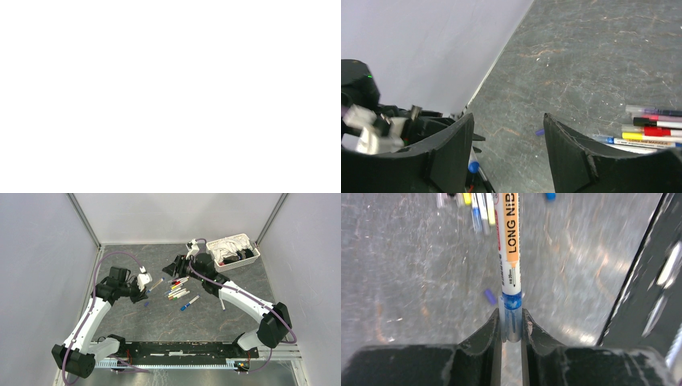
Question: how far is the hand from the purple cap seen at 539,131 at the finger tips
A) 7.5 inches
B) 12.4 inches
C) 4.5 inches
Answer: B

